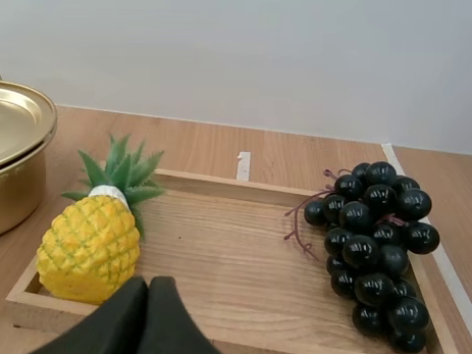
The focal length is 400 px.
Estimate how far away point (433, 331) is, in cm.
23.1
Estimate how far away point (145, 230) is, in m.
0.31
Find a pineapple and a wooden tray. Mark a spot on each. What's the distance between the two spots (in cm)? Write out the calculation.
Pineapple: pixel (89, 251), depth ≈ 21.6 cm
Wooden tray: pixel (255, 294), depth ≈ 26.5 cm
Gap in the image plane ≈ 10.5 cm
Depth gap = 26.5 - 21.6 = 4.9 cm
Straight-line distance = √(gap in the image plane² + depth gap²) = √(10.5² + 4.9²) = 11.6 cm
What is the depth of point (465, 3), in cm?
37.1
